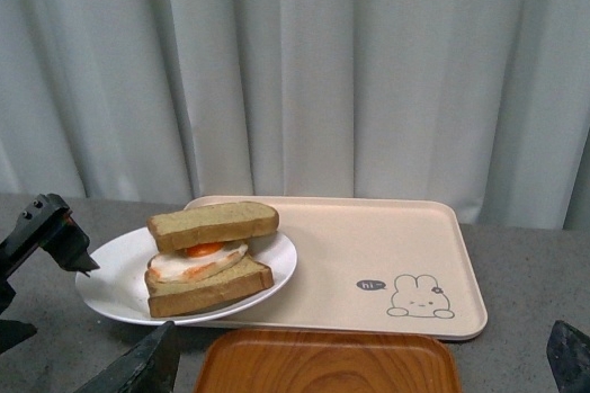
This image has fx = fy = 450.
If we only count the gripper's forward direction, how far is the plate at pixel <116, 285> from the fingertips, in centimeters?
Looks like 31.0 cm.
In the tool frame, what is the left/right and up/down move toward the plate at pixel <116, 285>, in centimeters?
The gripper should go 22.6 cm to the left and 22.1 cm down.
